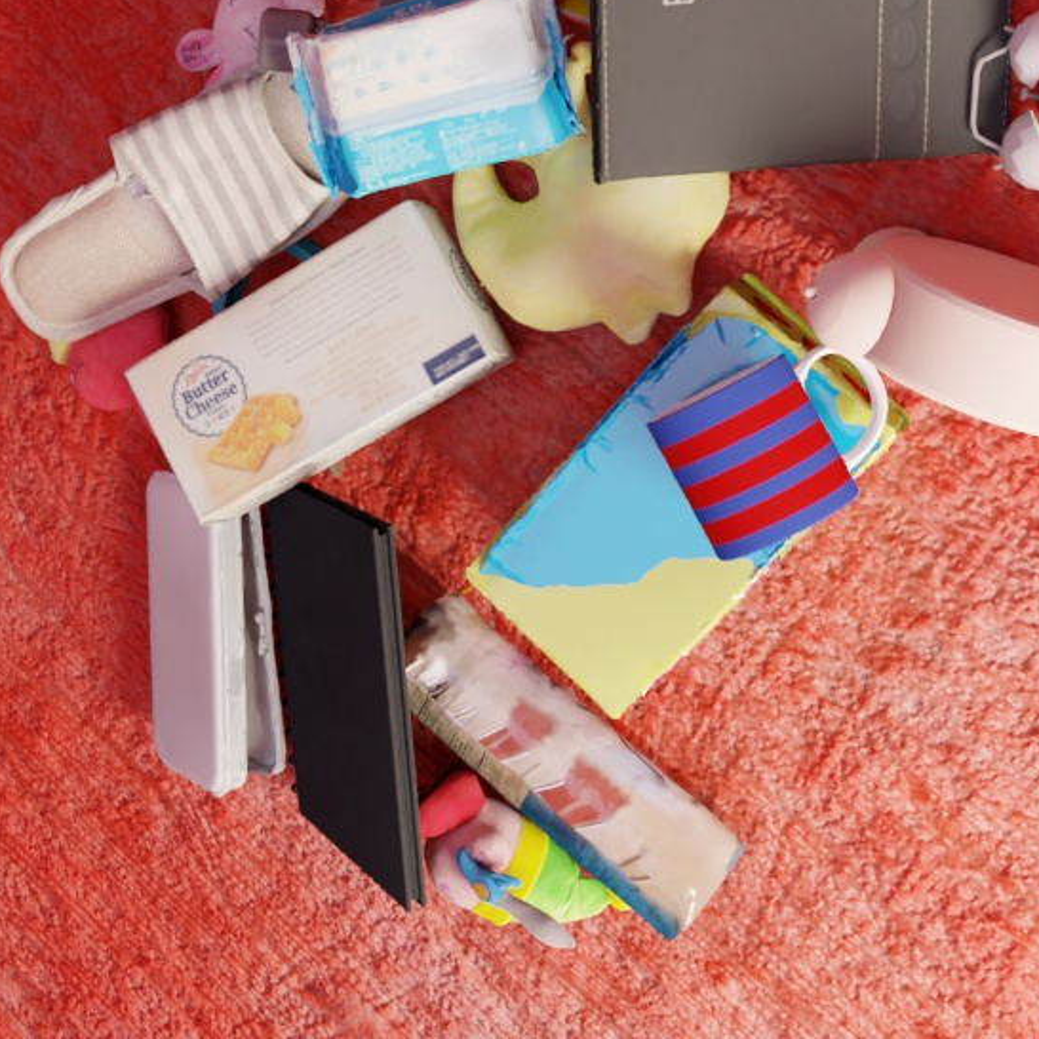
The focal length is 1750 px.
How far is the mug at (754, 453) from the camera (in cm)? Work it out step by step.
Edges: (684, 495), (884, 386)
Real size ≈ 11.1 cm
Size in pixels = sqrt((884 - 684)^2 + (495 - 386)^2) = 228 px
Distance from the camera = focal length * real size / size in pixels = 1750 * 11.1 / 228 = 85.2 cm
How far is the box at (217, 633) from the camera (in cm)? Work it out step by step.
Edges: (176, 478), (188, 780)
Real size ≈ 19.7 cm
Size in pixels = sqrt((188 - 176)^2 + (780 - 478)^2) = 302 px
Distance from the camera = focal length * real size / size in pixels = 1750 * 19.7 / 302 = 114.2 cm
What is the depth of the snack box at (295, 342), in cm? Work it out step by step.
Edges: (162, 450), (470, 273)
Real size ≈ 20.9 cm
Size in pixels = sqrt((470 - 162)^2 + (450 - 273)^2) = 355 px
Distance from the camera = focal length * real size / size in pixels = 1750 * 20.9 / 355 = 103.0 cm
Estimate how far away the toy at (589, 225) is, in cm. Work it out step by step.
Edges: (452, 210), (726, 210)
Real size ≈ 14.9 cm
Size in pixels = 726 - 452 = 274 px
Distance from the camera = focal length * real size / size in pixels = 1750 * 14.9 / 274 = 95.2 cm
